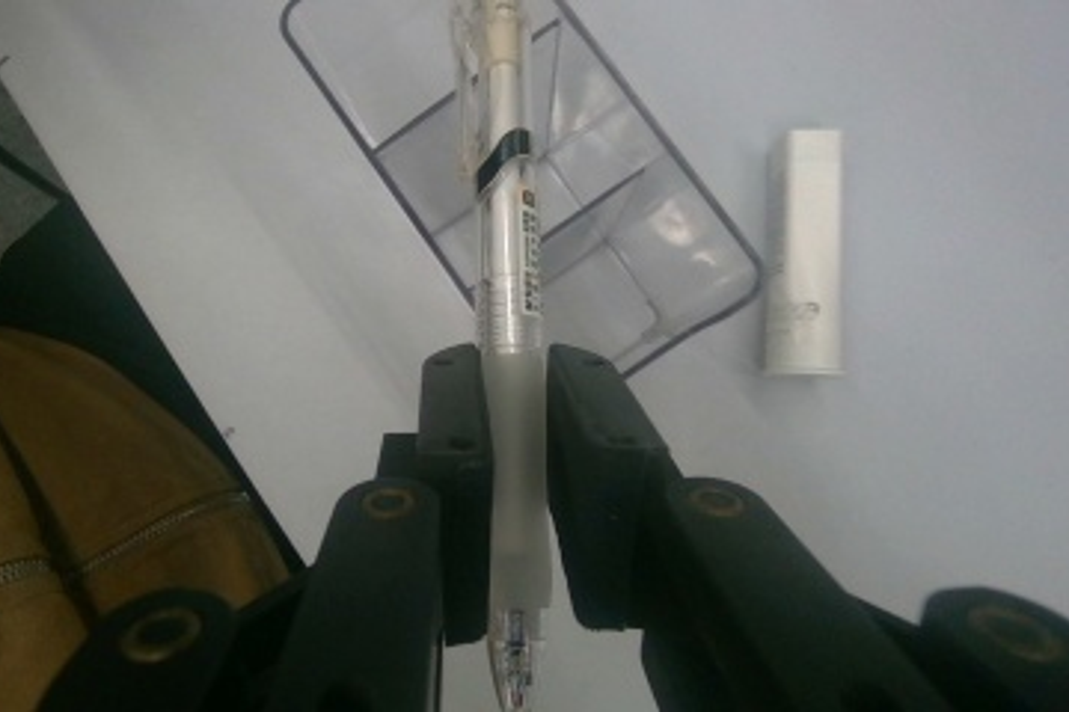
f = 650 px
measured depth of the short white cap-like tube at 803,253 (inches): 8.8
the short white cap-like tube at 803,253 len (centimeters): 8.8
